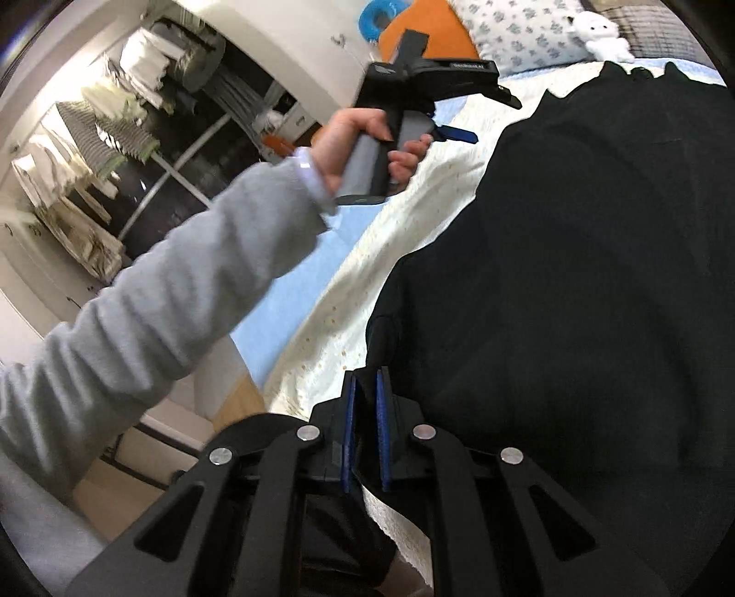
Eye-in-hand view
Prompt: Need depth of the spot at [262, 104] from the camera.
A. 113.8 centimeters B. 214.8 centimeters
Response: B.

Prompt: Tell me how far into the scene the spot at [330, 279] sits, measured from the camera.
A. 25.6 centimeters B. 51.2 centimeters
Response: B.

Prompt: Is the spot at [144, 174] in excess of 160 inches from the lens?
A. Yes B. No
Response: B.

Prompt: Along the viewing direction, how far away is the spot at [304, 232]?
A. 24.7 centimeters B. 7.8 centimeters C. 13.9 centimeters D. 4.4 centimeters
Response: A.

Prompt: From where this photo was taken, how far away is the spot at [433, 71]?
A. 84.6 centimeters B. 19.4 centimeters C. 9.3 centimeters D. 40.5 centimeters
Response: B.

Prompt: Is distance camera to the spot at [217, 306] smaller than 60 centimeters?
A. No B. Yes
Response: B.

